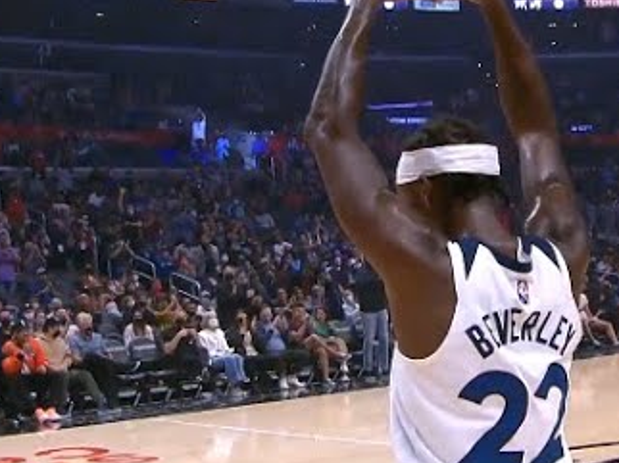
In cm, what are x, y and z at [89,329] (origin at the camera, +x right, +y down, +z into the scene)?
(-212, 95, 1287)

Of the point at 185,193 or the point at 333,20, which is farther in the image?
the point at 333,20

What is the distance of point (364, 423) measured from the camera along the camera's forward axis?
1113cm

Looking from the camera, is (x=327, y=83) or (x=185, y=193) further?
(x=185, y=193)

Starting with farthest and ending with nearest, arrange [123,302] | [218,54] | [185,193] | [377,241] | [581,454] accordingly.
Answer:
1. [218,54]
2. [185,193]
3. [123,302]
4. [581,454]
5. [377,241]

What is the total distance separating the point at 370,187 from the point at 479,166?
22cm

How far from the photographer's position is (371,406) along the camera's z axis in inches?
481

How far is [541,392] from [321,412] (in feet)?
32.2

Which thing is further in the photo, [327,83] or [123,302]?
[123,302]

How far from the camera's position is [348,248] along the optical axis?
20.4 metres

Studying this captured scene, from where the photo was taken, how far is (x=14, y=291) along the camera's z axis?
650 inches

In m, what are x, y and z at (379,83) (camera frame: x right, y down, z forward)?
(1.65, -3.49, 31.17)

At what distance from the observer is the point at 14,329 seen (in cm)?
1214

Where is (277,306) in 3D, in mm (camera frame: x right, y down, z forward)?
(-369, 874, 15489)

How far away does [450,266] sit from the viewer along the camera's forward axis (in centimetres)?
211

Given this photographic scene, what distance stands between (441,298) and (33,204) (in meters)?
17.8

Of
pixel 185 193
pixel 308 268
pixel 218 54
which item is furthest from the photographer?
pixel 218 54

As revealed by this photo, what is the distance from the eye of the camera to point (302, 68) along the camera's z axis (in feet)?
97.4

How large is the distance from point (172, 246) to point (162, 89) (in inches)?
367

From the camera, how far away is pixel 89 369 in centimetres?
1250

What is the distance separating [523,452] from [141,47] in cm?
2602

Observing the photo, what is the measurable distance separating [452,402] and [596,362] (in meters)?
13.9

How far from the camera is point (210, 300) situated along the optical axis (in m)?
15.8
